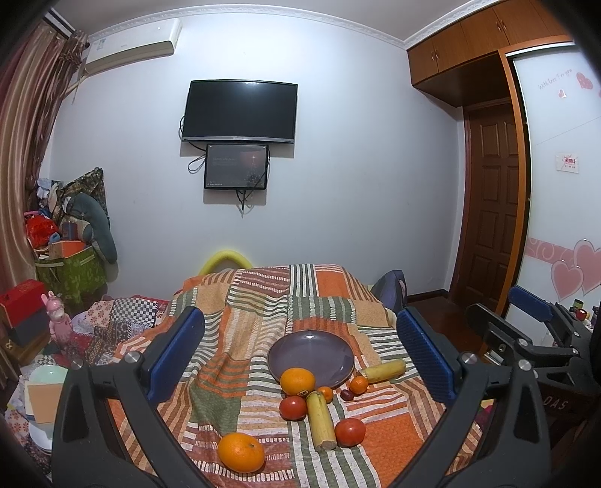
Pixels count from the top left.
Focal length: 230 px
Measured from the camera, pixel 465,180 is 1.8 m away.
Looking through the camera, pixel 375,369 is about 0.4 m away.
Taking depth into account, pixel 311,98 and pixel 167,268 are 1.6 m apart.
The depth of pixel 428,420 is 0.3 m.
